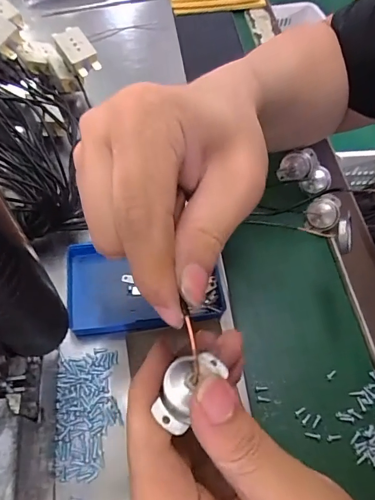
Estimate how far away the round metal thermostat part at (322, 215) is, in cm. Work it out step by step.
Opposite edges: (323, 194), (323, 231)
True span ≈ 3.3 cm
Span in the image = 231 - 194 = 37 px
Focal length ≈ 390 px
Distance from the camera = focal length * true span / span in the image = 390 * 3.3 / 37 = 34.8 cm
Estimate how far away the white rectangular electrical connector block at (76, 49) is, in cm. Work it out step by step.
Opposite edges: (68, 27), (94, 70)
True span ≈ 4.9 cm
Span in the image = sqrt((94 - 68)^2 + (70 - 27)^2) = 50 px
Distance from the camera = focal length * true span / span in the image = 390 * 4.9 / 50 = 38.2 cm
